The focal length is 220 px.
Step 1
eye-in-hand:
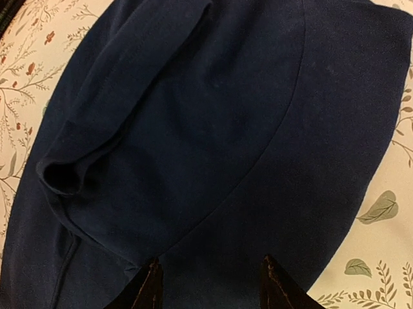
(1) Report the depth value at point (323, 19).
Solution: Close to 11.5 cm.
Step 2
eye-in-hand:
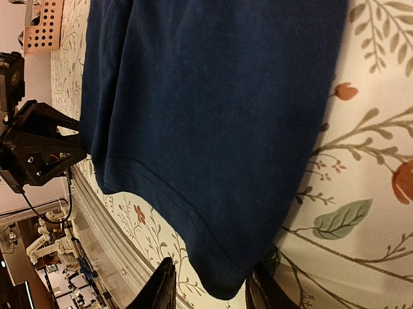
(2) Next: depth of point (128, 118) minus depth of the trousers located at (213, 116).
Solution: 3.8 cm behind.
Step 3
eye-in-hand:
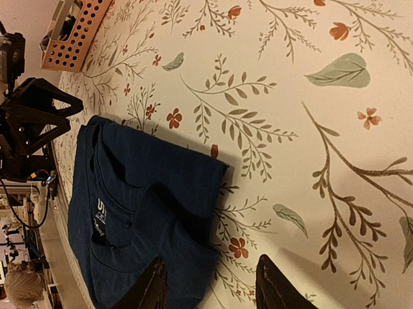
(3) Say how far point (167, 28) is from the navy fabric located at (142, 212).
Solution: Straight line: 16.6 cm.
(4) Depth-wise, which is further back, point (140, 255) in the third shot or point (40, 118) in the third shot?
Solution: That would be point (40, 118) in the third shot.
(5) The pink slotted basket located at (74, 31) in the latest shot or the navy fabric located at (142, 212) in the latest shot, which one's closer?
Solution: The navy fabric sits closer.
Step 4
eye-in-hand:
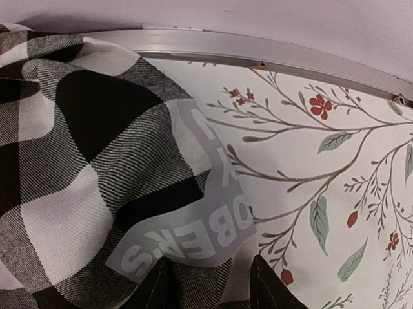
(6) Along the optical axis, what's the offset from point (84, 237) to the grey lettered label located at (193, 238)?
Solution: My estimate is 2.1 cm.
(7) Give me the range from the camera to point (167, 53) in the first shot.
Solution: I'd estimate 11.8 cm.
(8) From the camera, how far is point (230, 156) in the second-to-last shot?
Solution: That's 13.3 cm.
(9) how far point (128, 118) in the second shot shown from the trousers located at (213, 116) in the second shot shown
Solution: I get 6.1 cm.
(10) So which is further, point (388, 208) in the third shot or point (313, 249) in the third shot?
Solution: Point (313, 249) in the third shot is the farther one.
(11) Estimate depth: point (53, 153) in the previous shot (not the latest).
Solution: It's 48.8 cm away.
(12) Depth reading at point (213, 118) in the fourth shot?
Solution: 11.1 cm or so.
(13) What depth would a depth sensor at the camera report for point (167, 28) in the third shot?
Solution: Approximately 18.5 cm.
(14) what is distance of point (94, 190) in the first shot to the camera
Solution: Roughly 12.0 cm from the viewpoint.
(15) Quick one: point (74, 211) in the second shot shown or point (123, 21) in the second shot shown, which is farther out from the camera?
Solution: point (74, 211) in the second shot shown
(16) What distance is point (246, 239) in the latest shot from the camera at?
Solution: Maybe 9.7 cm.
